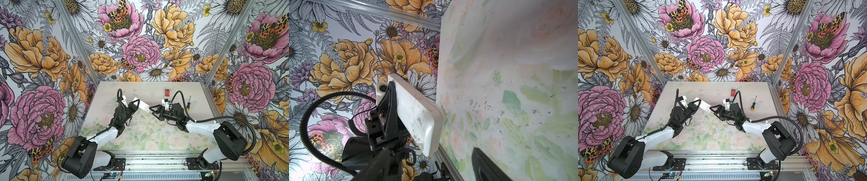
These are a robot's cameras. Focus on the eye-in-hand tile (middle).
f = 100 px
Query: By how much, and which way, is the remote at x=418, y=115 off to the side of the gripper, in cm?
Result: Close to 1.2 cm left.
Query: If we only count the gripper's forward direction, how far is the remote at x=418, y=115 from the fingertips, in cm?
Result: Looks like 3.0 cm.
